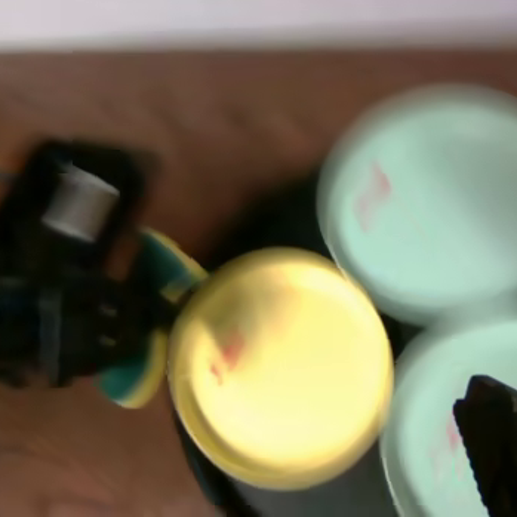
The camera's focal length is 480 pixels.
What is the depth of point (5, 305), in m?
0.266
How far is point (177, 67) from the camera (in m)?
0.603
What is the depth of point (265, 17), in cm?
54.1
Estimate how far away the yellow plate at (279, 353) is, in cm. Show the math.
Real size ~ 18.3 cm
Edge pixels: (201, 450), (362, 290)
Apparent size = sqrt((362 - 201)**2 + (450 - 290)**2) = 227 px
Depth = focal length * real size / apparent size = 480 * 18.3 / 227 = 38.7 cm
